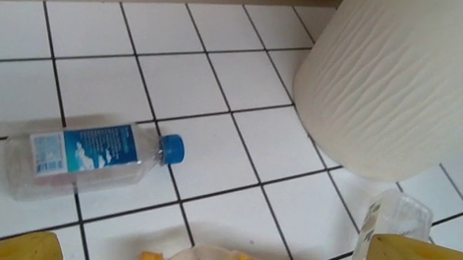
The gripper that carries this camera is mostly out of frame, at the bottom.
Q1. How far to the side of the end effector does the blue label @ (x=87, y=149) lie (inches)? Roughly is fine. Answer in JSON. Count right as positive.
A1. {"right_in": -4}

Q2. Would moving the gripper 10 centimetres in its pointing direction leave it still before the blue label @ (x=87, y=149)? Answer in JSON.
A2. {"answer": true}

